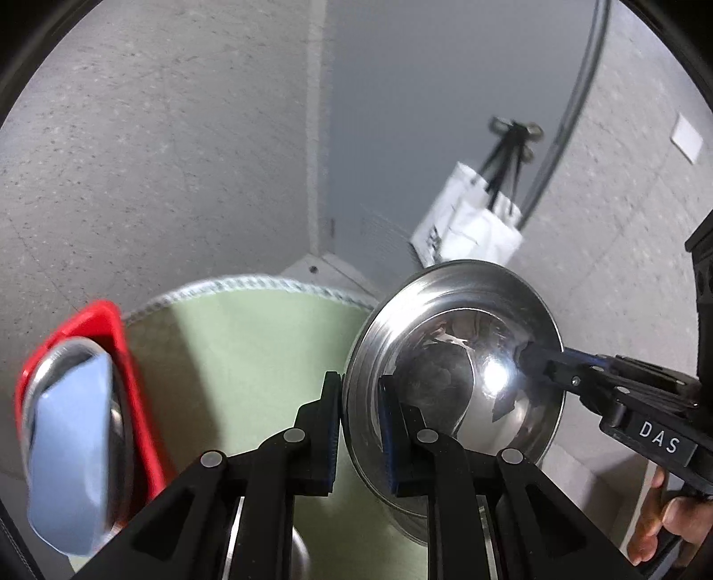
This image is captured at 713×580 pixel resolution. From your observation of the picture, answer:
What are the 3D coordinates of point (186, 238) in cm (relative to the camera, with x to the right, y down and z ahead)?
(-53.4, -21.8, 72.4)

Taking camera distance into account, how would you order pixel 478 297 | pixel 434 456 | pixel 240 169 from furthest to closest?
pixel 240 169 > pixel 478 297 > pixel 434 456

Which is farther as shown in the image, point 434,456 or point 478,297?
point 478,297

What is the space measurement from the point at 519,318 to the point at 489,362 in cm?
3.0

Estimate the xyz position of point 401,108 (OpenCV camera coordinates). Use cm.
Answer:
(11.0, -48.4, 53.2)

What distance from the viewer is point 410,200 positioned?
2.366 feet

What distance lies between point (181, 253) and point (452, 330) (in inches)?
34.55

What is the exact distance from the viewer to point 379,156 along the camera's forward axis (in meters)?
0.688

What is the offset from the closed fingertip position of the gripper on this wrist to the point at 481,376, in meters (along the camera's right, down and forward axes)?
(0.072, 0.005, 0.012)

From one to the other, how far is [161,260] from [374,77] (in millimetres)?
804

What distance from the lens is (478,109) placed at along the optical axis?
15.99 inches

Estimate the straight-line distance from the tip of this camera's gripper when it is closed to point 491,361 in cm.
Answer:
8.0

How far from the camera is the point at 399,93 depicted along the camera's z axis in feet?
1.653

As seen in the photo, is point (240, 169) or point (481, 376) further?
point (240, 169)

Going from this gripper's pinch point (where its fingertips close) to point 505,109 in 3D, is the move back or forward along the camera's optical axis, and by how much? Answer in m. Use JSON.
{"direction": "forward", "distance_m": 0.235}

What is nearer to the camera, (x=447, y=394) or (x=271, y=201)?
(x=447, y=394)

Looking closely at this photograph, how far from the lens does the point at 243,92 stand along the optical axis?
532mm

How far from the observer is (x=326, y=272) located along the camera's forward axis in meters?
1.277

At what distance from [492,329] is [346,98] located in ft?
2.544

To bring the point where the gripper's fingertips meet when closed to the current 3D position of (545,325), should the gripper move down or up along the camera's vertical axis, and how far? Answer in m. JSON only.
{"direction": "up", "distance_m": 0.025}

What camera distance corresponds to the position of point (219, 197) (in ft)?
2.387

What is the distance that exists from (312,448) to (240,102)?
83.0cm

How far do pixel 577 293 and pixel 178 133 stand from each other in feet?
3.316

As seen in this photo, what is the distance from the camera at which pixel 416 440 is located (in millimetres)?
70

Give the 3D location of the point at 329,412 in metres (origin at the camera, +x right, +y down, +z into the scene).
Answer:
(-0.009, 0.036, 0.089)

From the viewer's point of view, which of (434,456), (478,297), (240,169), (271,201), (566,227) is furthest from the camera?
(271,201)

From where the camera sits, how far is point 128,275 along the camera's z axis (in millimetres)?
615
